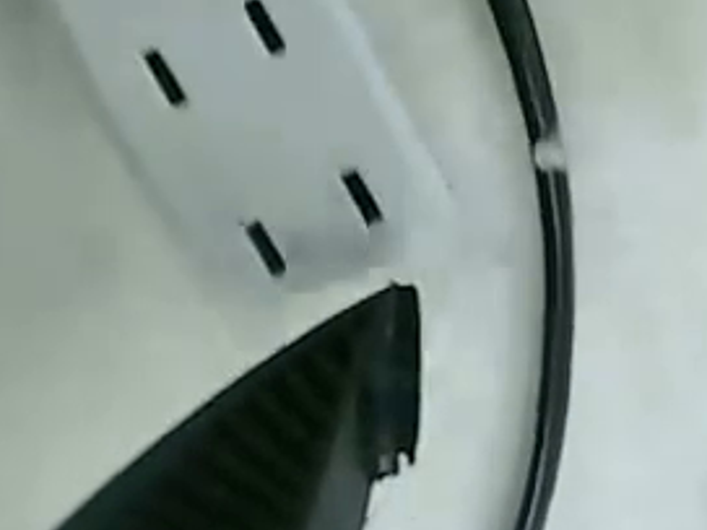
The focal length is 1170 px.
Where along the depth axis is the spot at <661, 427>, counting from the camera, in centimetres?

15.6 cm

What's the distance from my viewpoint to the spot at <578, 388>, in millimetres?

155 mm

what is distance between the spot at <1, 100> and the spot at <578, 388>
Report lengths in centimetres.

8.1 cm

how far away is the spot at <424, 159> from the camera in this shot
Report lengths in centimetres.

14.5 cm

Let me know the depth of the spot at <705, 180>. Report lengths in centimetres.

14.8 cm

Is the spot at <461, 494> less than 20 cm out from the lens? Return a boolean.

True

